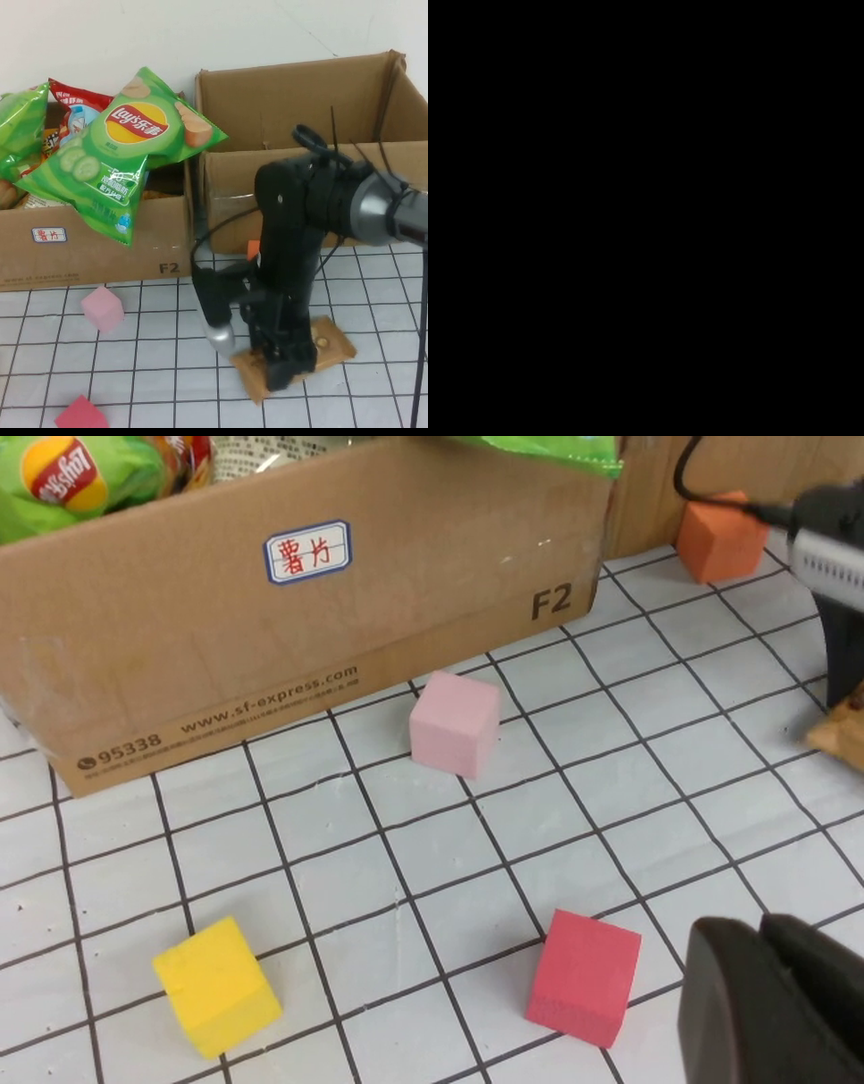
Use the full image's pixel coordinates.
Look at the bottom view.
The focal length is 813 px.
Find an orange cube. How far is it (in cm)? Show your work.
Pixel: (719, 539)
Edge pixels: (678, 537), (762, 556)
Span in the image = √((762 − 678)² + (556 − 537)²) = 86 px
Real span ≈ 5.1 cm
Depth = focal length × real span ÷ span in the image = 813 × 5.1 ÷ 86 = 48.2 cm
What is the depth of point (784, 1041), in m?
0.081
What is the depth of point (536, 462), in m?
0.371
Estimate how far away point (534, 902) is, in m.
0.377
